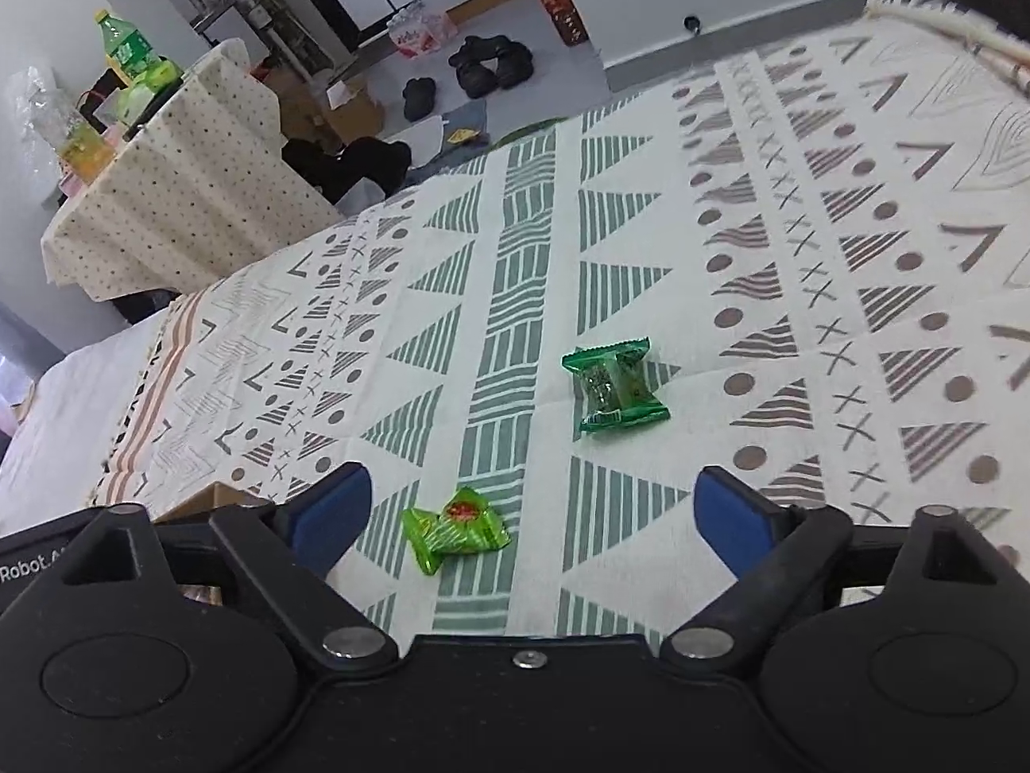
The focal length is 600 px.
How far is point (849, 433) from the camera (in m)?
0.260
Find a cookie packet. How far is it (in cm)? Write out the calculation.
Pixel: (613, 376)
Edges: (604, 346), (626, 426)
Size in the image = √((626 − 604)² + (426 − 346)²) = 83 px
Real size ≈ 4.7 cm
Distance = focal length × real size ÷ size in the image = 600 × 4.7 ÷ 83 = 34.0 cm
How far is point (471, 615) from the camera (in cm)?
29.7
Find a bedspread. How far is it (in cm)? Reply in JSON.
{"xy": [881, 273], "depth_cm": 29.6}
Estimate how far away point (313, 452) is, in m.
0.449
